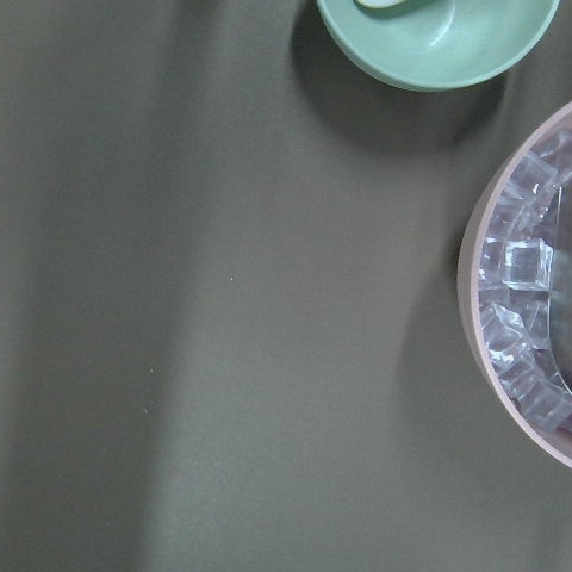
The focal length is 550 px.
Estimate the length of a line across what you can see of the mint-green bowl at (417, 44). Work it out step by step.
Real size ≈ 10.1 cm
Opposite edges: (340, 45), (533, 45)
Size in the image = 533 − 340 = 193 px
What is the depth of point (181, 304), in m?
0.340
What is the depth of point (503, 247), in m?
0.293
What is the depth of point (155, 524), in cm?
34.5
